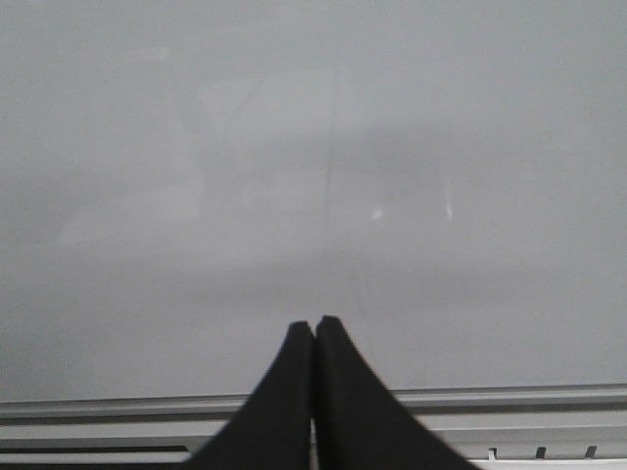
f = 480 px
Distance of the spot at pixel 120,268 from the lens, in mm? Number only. 296
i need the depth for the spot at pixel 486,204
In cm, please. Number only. 26.2
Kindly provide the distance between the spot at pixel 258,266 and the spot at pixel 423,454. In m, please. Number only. 0.231
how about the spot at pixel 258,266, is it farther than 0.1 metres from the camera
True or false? True.
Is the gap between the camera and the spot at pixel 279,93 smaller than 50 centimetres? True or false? True.
